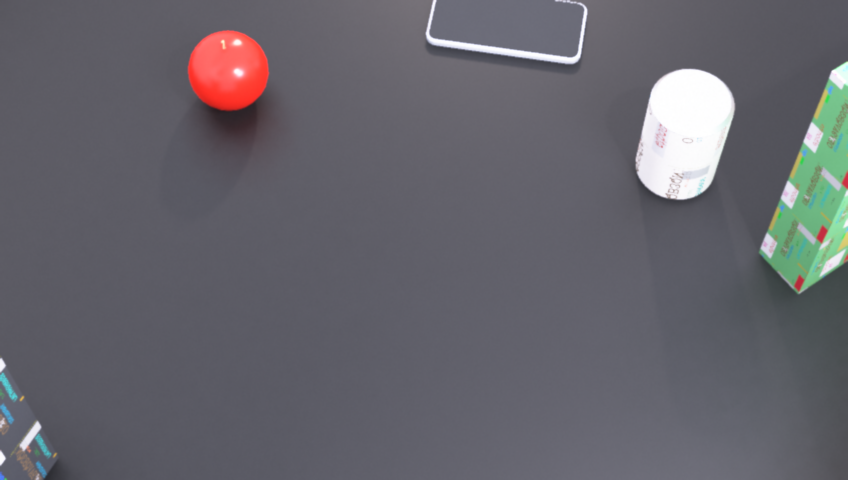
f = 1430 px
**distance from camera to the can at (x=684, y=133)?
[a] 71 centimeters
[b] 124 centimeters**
[b]

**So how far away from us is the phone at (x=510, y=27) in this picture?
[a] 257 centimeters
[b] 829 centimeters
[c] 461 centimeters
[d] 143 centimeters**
[d]

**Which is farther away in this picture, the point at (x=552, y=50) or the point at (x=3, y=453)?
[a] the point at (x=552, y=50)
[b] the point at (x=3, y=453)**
[a]

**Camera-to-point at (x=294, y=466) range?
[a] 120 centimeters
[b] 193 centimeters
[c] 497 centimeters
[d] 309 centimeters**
[a]

